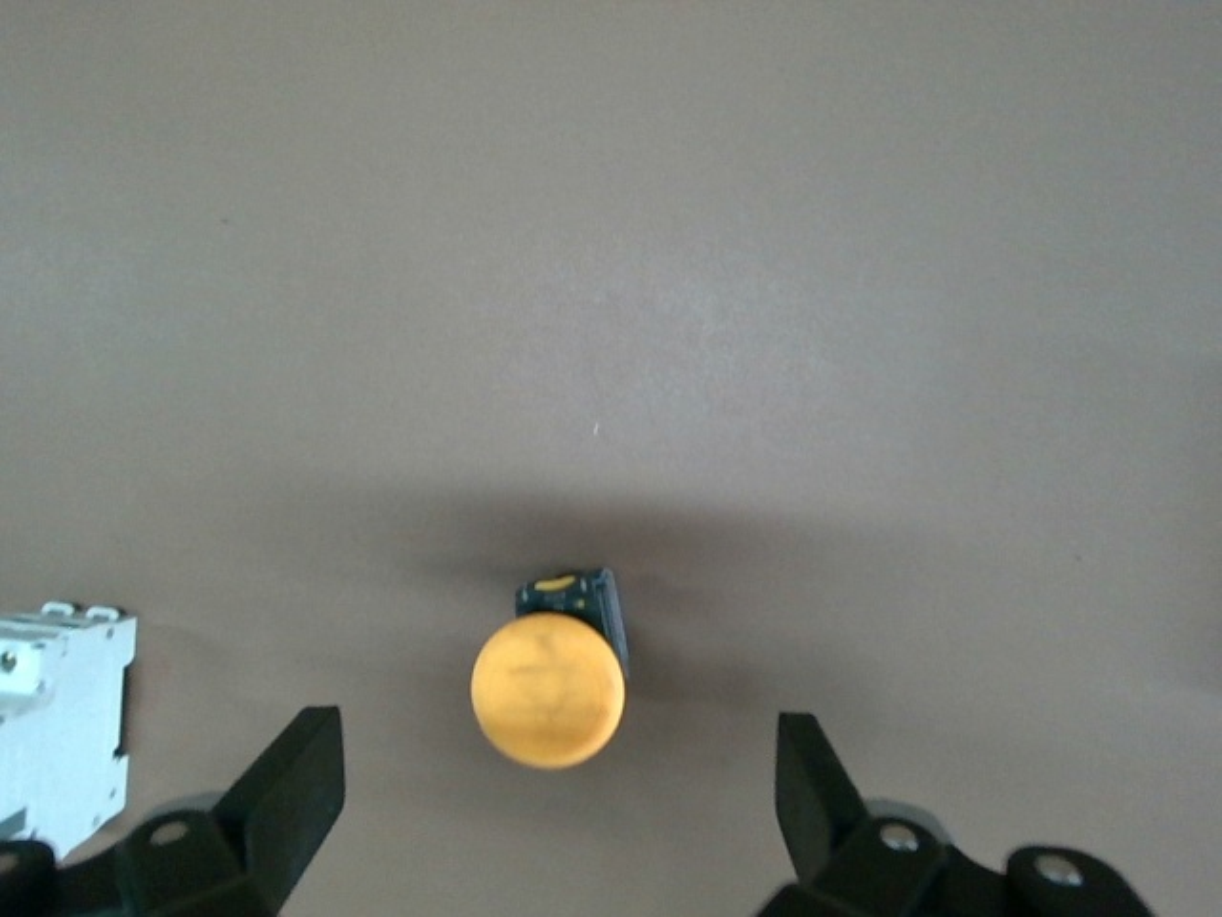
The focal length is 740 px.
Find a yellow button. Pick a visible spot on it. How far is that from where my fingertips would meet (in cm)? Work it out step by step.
Where the fingertips would meet: at (567, 730), depth ≈ 16.4 cm
Yellow button: at (545, 679), depth ≈ 18.4 cm
Forward = object depth - fingertip depth = 18.4 - 16.4 = 2.0 cm
Right of the fingertips ≈ -0.7 cm
Down from the fingertips ≈ -0.5 cm
Distance = √(forward² + right² + down²) = √(2.0² + (-0.7)² + (-0.5)²) = 2.2 cm
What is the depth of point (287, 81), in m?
0.26
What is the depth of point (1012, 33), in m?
0.25
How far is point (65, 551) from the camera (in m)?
0.27
